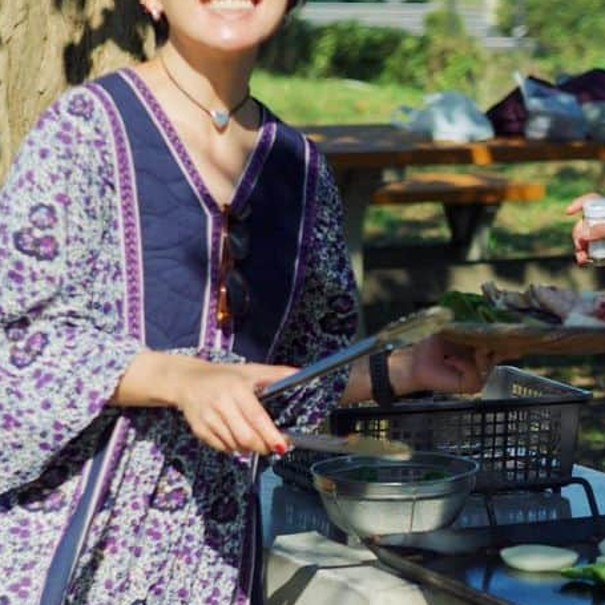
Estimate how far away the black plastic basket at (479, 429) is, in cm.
355.3
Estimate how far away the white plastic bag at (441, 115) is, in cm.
884.4
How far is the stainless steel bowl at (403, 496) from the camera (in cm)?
327.5
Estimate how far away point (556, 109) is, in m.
8.898
